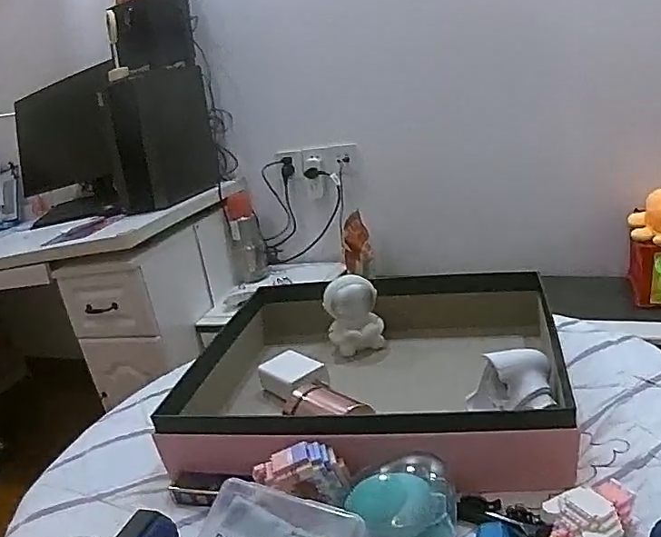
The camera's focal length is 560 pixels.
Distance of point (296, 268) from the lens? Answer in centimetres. about 165.4cm
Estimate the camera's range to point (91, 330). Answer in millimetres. about 1366mm
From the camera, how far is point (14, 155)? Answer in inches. about 80.3in
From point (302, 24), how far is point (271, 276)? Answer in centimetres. about 72.3cm
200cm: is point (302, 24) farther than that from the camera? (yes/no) no
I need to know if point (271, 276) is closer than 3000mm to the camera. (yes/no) yes
